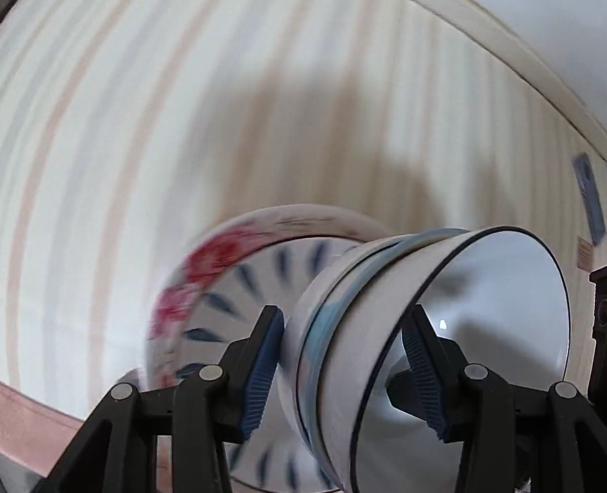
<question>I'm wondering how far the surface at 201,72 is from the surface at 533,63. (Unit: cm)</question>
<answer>42.2 cm.</answer>
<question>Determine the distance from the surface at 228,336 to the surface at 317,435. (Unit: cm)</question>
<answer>11.6 cm.</answer>
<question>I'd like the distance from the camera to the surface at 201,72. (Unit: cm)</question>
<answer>20.8 cm.</answer>
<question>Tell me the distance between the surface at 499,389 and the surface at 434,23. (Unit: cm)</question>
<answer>38.3 cm.</answer>
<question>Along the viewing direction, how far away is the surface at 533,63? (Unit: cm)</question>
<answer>29.1 cm.</answer>
